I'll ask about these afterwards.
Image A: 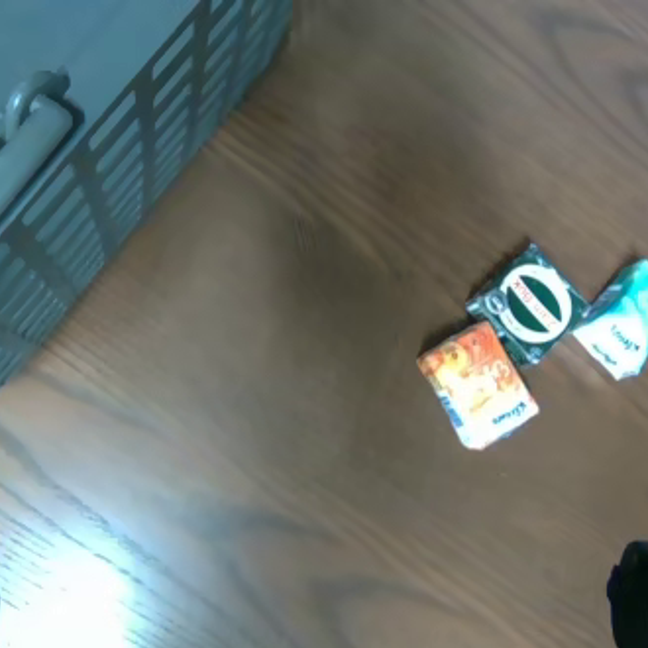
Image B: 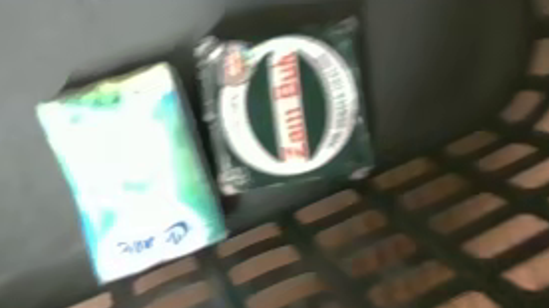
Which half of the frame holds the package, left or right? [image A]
right
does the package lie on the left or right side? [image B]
left
